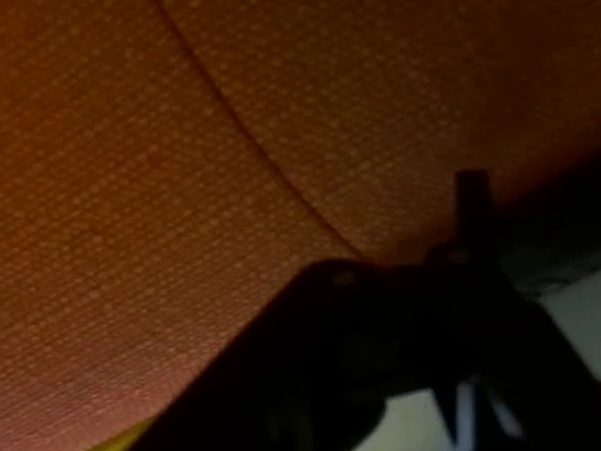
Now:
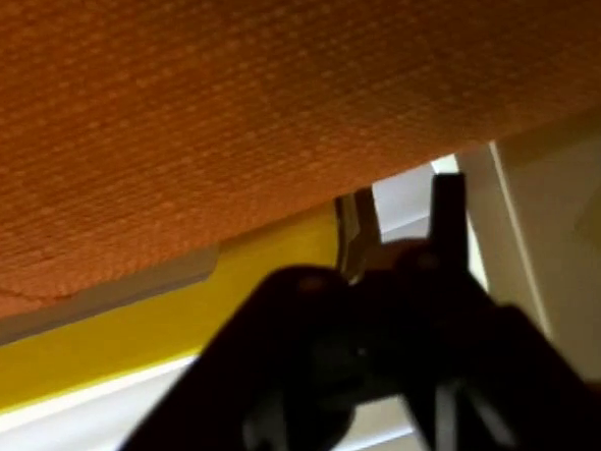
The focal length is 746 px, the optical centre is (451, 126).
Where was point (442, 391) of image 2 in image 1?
on the gripper
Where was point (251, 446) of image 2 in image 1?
on the gripper
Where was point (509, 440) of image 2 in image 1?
on the gripper
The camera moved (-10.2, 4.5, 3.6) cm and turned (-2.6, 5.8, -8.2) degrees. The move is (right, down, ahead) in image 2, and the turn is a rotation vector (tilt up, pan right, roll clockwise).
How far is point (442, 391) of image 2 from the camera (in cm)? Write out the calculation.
In image 1: it moves with the camera, so can't triangulate
Depth by eye ≈ 10.4 cm
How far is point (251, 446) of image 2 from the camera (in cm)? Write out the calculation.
In image 1: it moves with the camera, so can't triangulate
Depth by eye ≈ 8.6 cm
